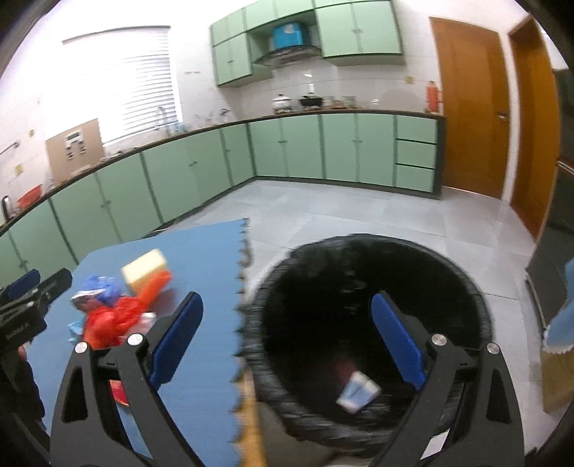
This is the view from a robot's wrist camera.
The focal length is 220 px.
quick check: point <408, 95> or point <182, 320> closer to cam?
point <182, 320>
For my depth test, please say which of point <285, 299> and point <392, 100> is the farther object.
point <392, 100>
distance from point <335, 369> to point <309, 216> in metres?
1.35 m
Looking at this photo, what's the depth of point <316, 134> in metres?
2.00 m
